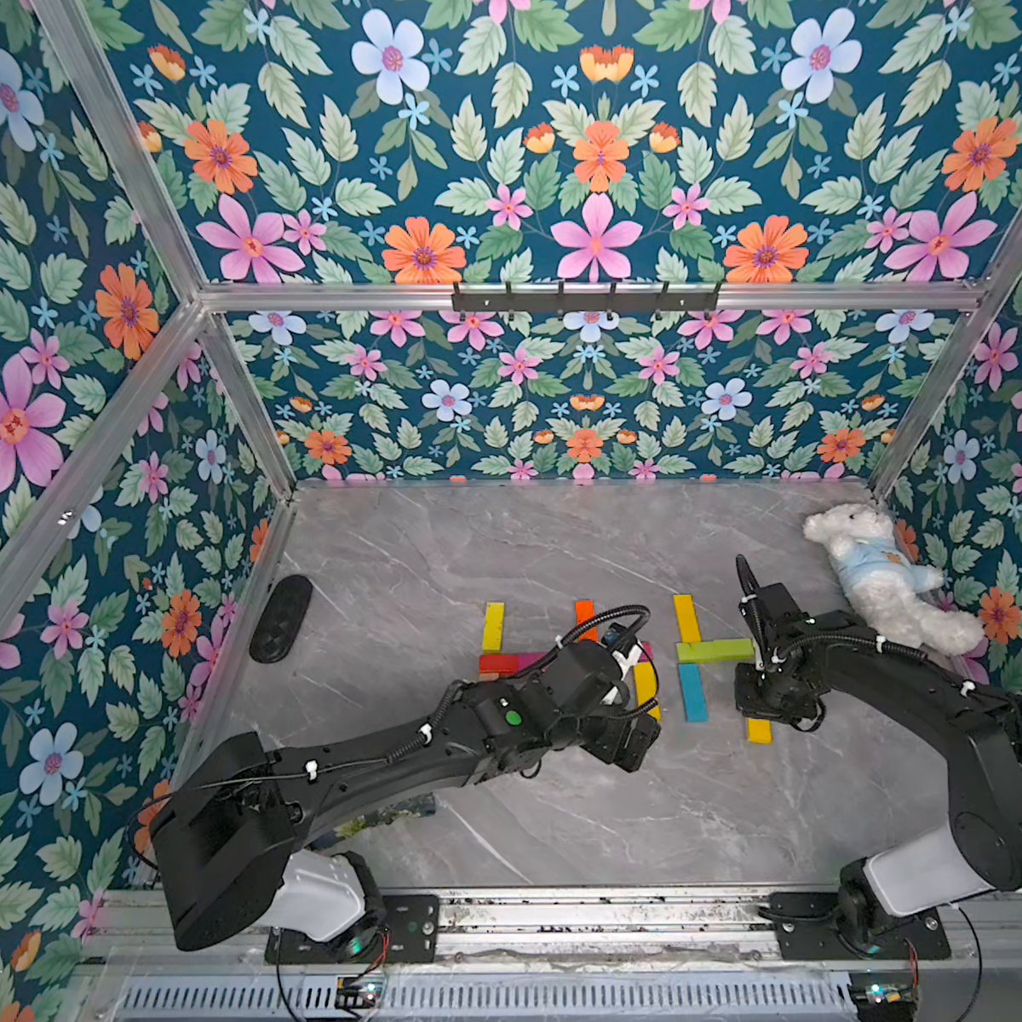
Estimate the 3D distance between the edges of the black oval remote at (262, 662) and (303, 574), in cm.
17.0
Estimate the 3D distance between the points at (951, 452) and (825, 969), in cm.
81.6
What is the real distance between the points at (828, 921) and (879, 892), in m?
0.149
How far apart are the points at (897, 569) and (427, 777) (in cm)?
82.4
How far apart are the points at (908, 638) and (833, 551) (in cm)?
17.3
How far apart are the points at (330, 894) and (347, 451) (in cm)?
82.4
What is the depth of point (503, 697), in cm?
59.3
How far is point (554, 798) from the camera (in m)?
0.857
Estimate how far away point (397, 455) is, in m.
1.213
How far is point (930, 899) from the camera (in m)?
0.576
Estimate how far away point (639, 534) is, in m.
1.148
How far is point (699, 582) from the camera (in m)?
1.090
